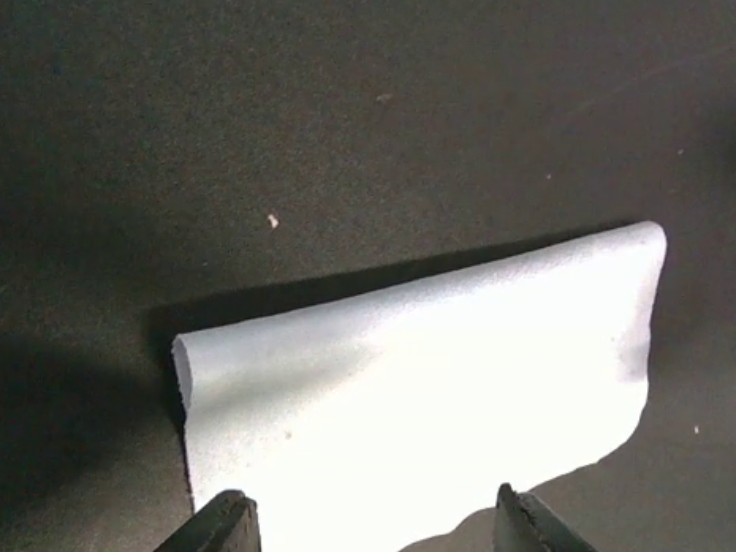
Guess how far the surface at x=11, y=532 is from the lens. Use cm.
Approx. 10.1 cm
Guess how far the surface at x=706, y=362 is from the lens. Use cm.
Approx. 21.3 cm
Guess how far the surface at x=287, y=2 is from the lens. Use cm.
Approx. 12.0 cm
